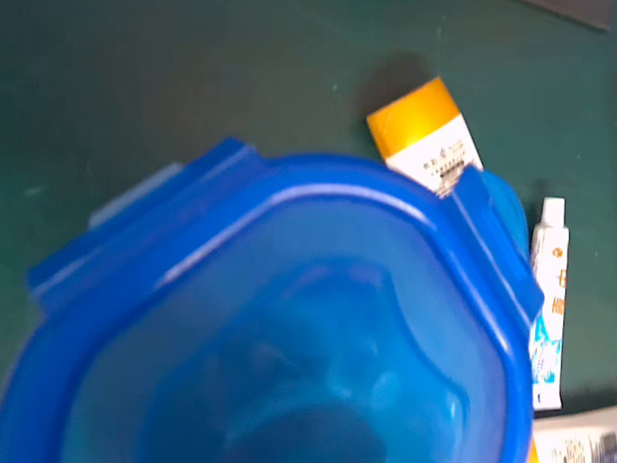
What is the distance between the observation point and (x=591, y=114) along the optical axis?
27.9 centimetres

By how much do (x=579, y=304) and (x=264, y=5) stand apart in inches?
8.50

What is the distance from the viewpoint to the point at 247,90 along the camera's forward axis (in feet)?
0.755

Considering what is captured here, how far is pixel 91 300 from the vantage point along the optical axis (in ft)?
0.299

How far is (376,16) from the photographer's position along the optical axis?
0.794 ft

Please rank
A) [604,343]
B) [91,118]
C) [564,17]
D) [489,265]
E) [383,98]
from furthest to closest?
[604,343], [564,17], [383,98], [91,118], [489,265]

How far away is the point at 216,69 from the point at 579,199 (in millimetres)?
196

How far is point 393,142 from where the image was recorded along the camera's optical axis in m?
0.229

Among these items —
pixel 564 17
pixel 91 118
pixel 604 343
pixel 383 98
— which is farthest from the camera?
pixel 604 343

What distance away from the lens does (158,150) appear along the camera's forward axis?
8.77 inches

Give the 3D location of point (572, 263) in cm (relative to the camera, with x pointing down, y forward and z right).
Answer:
(1.8, 27.9, 14.7)

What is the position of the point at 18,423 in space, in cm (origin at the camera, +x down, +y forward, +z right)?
(2.5, 9.2, -3.8)

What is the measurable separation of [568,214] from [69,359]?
0.257 metres

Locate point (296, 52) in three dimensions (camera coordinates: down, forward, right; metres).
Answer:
(-0.069, 0.234, -0.003)

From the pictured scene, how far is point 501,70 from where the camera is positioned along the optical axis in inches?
10.27

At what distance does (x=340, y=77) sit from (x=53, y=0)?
0.100m

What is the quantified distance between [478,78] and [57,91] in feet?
0.562

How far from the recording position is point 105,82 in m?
0.218

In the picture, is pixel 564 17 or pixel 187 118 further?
pixel 564 17

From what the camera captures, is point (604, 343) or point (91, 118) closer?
point (91, 118)

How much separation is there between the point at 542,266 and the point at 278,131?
0.143m

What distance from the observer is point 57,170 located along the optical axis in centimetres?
21.6
